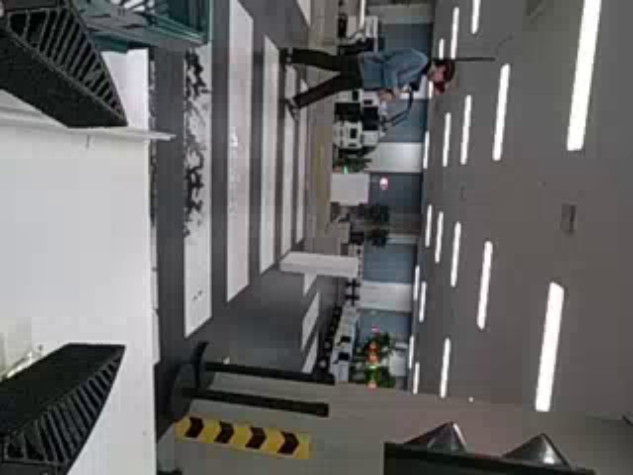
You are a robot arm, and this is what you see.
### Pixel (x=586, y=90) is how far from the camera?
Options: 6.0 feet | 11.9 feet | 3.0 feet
11.9 feet

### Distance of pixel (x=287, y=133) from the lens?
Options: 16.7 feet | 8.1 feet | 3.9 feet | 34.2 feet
16.7 feet

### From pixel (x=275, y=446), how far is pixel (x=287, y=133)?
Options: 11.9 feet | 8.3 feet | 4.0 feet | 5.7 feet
11.9 feet

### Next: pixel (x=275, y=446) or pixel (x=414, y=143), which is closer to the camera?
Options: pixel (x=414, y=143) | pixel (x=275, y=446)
pixel (x=275, y=446)

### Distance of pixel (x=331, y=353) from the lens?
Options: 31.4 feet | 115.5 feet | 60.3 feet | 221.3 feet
31.4 feet

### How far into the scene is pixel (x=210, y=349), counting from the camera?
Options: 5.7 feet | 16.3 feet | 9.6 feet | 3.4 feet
9.6 feet

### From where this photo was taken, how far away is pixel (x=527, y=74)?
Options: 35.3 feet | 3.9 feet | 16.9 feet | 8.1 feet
16.9 feet

